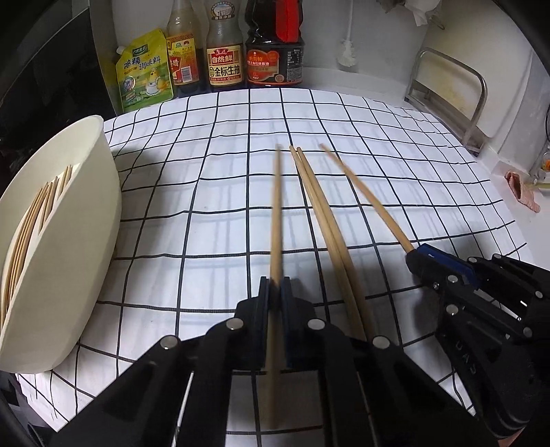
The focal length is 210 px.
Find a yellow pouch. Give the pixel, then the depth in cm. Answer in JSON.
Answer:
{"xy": [144, 72], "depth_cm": 27.2}

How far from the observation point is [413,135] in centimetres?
25.0

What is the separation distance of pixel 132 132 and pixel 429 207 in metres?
0.409

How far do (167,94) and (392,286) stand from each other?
1.561 ft

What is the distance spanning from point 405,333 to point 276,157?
189mm

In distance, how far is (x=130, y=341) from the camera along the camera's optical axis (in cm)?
10.1

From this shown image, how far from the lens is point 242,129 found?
0.236m

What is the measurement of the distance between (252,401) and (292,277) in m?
0.083

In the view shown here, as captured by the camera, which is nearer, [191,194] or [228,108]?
[191,194]

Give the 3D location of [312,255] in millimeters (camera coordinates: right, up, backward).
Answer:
(26, -17, -143)

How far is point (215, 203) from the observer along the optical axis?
0.554ft

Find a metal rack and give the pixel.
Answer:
(457, 96)

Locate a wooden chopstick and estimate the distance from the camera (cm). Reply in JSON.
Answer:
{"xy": [275, 213], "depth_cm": 16.3}

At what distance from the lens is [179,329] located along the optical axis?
111mm

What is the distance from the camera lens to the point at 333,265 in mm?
138

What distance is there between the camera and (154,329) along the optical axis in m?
0.109

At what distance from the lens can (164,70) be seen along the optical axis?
28.4 cm

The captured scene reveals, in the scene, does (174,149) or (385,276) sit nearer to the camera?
(385,276)

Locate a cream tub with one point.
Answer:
(69, 240)

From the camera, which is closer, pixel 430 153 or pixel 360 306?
pixel 360 306

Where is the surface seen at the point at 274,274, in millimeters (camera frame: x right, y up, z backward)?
(0, -28, -132)
